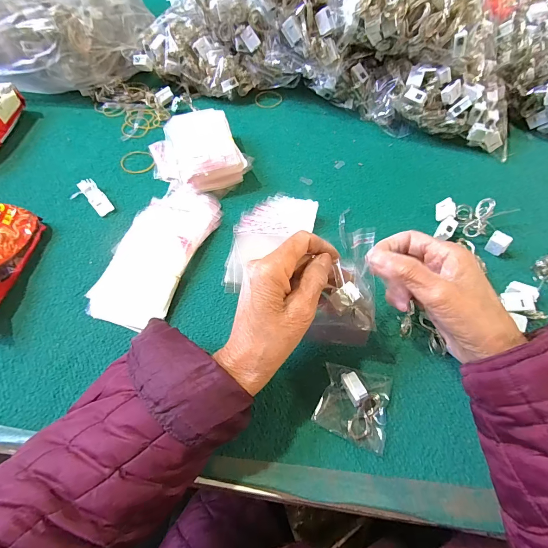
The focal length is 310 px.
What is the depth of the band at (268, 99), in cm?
50.5
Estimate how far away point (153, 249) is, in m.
0.345
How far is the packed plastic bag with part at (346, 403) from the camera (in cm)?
28.2
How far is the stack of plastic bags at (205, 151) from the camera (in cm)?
41.1
